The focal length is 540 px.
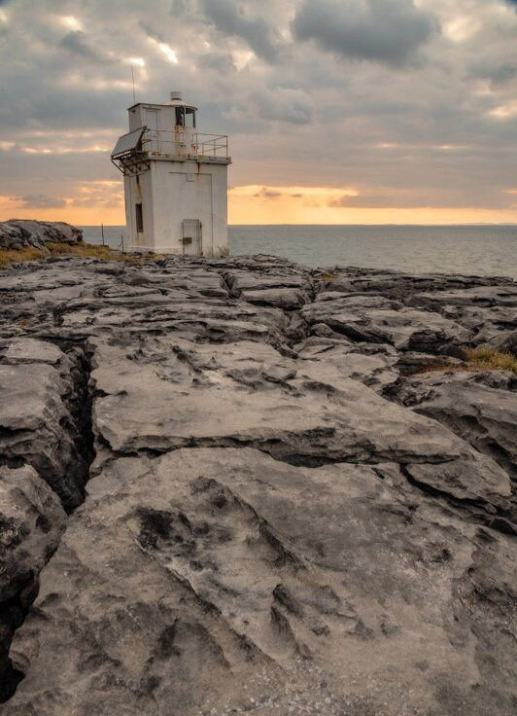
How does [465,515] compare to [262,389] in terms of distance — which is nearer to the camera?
[465,515]

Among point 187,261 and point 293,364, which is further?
point 187,261

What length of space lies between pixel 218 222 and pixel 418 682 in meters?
45.9

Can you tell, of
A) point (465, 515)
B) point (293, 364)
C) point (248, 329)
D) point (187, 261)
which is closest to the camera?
point (465, 515)

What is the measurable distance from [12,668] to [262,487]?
8.02ft

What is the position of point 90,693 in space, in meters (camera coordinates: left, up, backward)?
(1.06, -2.13, -3.45)

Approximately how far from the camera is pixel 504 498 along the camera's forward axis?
573 cm

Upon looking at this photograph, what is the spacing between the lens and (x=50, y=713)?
3332 millimetres

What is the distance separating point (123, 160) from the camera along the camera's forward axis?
4688 cm

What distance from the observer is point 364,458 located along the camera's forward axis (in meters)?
6.10

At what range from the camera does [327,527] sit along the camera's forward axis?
473cm

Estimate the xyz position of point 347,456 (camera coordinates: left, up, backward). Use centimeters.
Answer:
(-100, -111, -611)

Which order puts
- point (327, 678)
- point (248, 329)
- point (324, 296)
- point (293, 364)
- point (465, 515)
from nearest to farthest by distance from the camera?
point (327, 678)
point (465, 515)
point (293, 364)
point (248, 329)
point (324, 296)

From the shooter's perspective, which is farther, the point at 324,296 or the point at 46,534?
the point at 324,296

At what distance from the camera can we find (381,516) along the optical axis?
4984 millimetres

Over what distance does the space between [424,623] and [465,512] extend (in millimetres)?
1851

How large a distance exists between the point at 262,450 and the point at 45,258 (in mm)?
27647

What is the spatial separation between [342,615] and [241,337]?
745 cm

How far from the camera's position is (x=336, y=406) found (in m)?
7.14

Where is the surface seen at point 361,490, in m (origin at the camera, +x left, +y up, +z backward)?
(-1.02, -1.30, -5.34)

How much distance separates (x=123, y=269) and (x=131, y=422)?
58.5ft

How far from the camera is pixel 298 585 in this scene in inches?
163

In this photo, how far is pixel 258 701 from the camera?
333cm
